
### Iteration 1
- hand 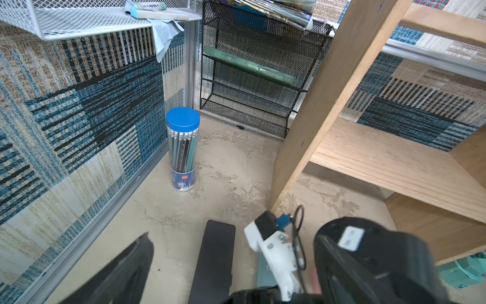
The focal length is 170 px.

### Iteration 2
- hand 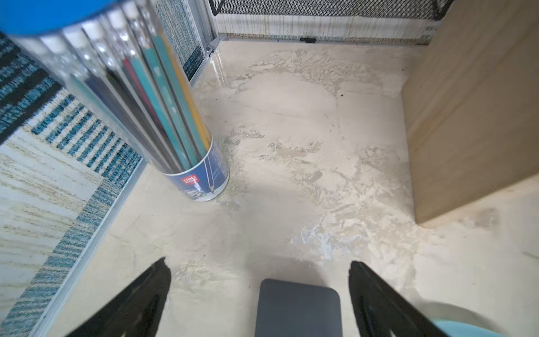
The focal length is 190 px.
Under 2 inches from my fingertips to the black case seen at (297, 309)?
no
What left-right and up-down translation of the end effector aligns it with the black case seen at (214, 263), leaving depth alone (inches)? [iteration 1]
left by 2 / down by 10
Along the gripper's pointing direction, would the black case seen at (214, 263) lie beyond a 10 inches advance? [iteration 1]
no
